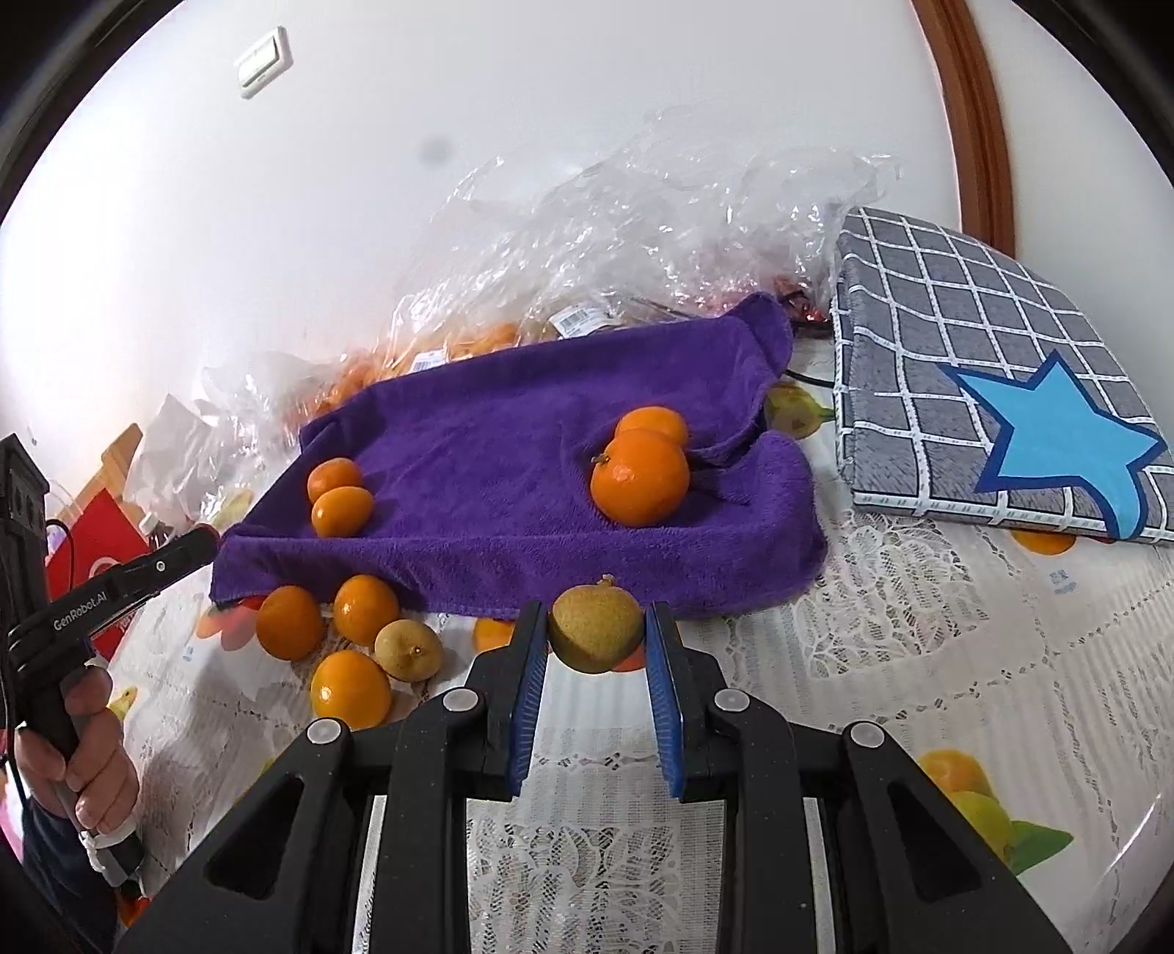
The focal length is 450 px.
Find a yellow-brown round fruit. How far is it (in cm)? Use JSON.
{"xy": [595, 624], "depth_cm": 10.7}
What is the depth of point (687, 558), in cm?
14.4
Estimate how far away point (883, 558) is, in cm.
15.3
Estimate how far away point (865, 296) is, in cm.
22.9
